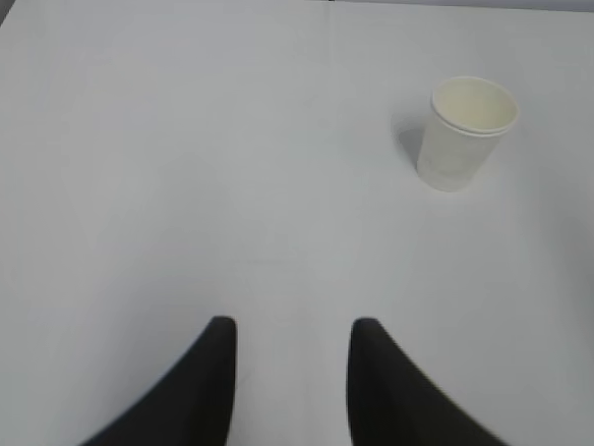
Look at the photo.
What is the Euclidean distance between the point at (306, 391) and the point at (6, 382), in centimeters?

19.9 cm

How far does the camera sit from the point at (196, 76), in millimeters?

548 mm

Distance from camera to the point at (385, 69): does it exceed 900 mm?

no

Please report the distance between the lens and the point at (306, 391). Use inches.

13.6 in

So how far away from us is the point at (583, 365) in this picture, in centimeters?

37.7 cm

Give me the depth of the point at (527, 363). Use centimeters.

37.4 cm

